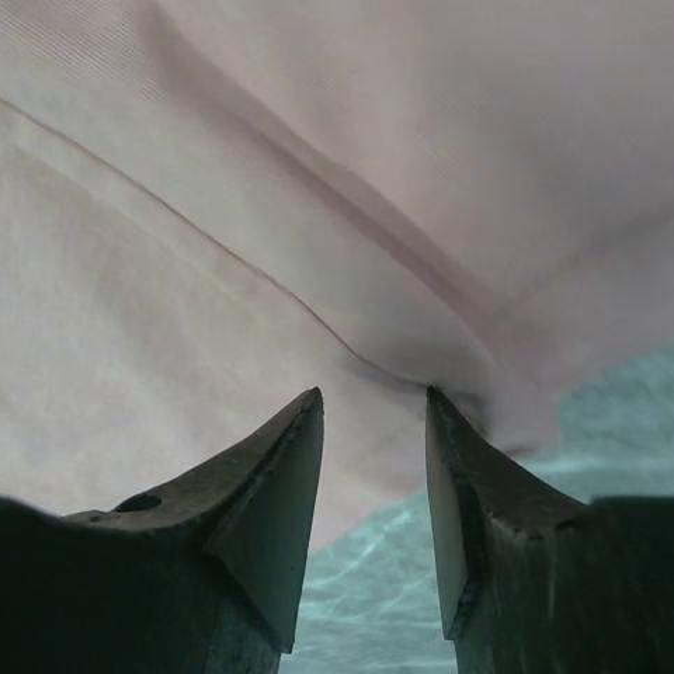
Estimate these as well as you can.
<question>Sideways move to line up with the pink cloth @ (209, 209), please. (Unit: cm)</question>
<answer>left: 3.6</answer>
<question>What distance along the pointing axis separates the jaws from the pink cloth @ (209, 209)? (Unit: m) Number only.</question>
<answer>0.020</answer>
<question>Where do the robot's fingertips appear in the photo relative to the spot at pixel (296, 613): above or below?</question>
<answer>above</answer>
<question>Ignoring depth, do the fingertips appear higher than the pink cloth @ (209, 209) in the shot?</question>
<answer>no</answer>
